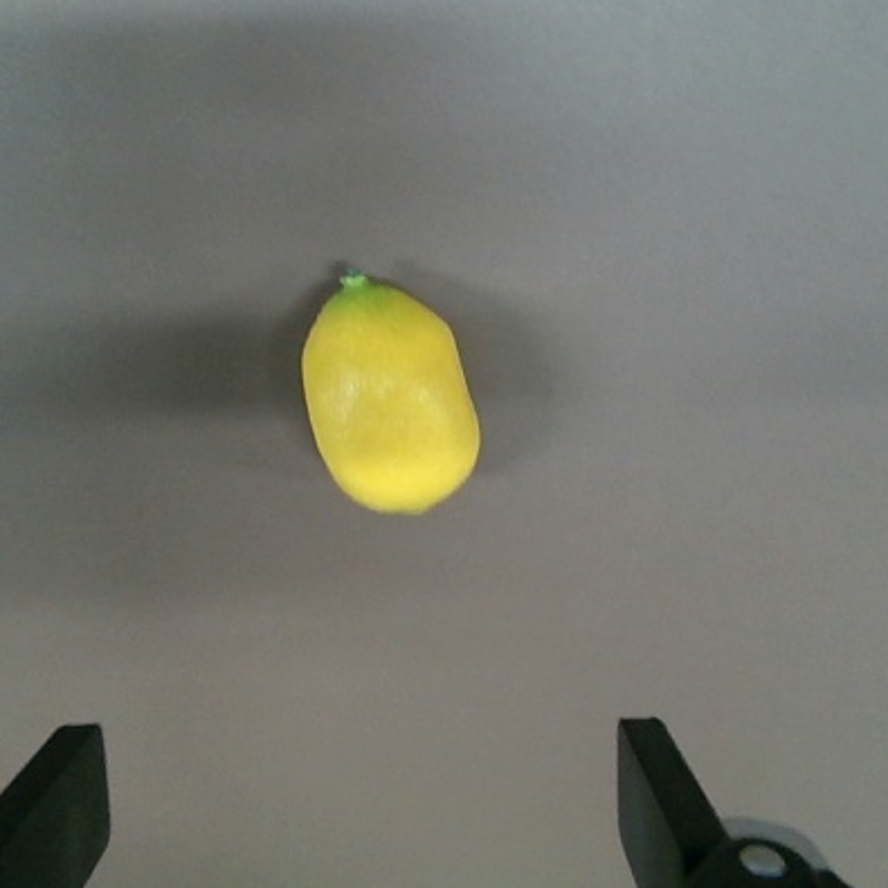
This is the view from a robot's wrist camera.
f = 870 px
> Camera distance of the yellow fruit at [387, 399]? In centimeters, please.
29.4 cm
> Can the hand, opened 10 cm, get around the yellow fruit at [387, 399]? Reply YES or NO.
YES
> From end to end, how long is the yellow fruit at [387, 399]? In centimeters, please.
9.0 cm
